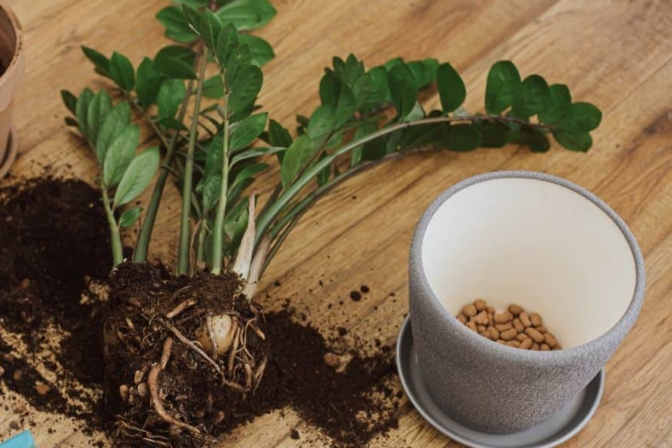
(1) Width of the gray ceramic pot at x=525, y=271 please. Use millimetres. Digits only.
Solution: 178
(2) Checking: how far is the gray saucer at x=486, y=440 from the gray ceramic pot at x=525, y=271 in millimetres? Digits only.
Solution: 141
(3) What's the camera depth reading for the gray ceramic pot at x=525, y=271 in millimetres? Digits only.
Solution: 1214
